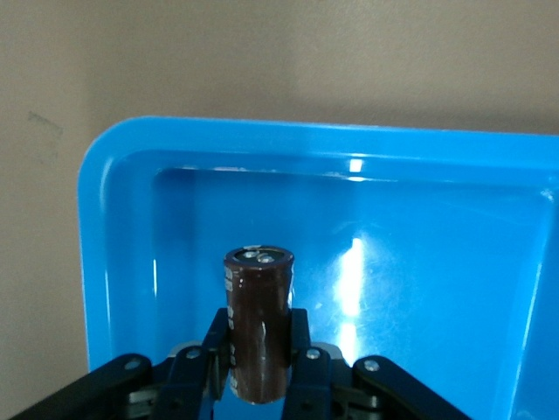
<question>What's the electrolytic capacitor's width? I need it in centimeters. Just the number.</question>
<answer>2.5</answer>
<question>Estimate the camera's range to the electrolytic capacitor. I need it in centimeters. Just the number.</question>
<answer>13.4</answer>
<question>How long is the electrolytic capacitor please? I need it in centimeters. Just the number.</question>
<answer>6.5</answer>
